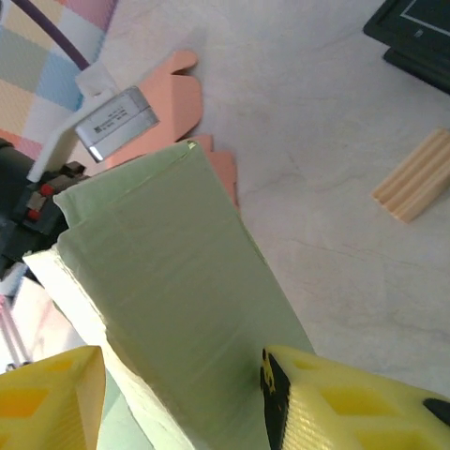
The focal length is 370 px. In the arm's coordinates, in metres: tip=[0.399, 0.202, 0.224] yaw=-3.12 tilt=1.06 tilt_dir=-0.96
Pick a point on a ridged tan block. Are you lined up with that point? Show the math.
Ridged tan block: pixel (443, 157)
Spot straight below the gripper: (181, 365)
Gap right in the picture ≈ 0.046 m
Gap up in the picture ≈ 0.121 m
Picture right, in the arm's axes = (cos(yaw), sin(yaw)) = (cos(-3.12), sin(-3.12)) = (-1.000, -0.022)
Picture up, in the arm's axes = (-sin(yaw), cos(yaw)) = (0.022, -1.000)
Move = gap right × picture right + gap up × picture up = 0.046 × (-1.000, -0.022) + 0.121 × (0.022, -1.000) = (-0.043, -0.122) m
New position = tip + move = (0.399, 0.202) + (-0.043, -0.122) = (0.356, 0.080) m
Distance to move = √((-0.043)² + (-0.122)²) = 0.129 m
Lined up (within 0.02 m)? 0.129 ≥ 0.02, so no
